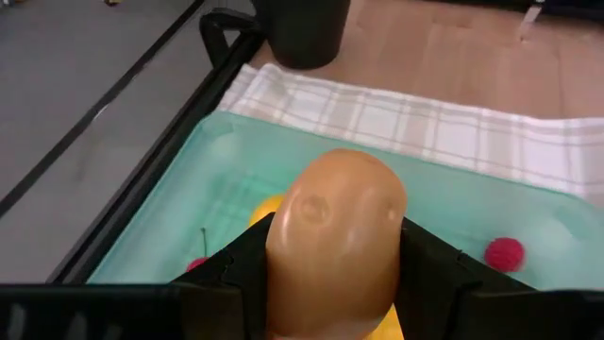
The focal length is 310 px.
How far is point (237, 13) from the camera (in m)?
0.361
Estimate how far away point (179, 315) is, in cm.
3.6
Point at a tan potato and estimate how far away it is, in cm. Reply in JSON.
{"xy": [334, 234], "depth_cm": 7.9}
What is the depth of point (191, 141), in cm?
22.4
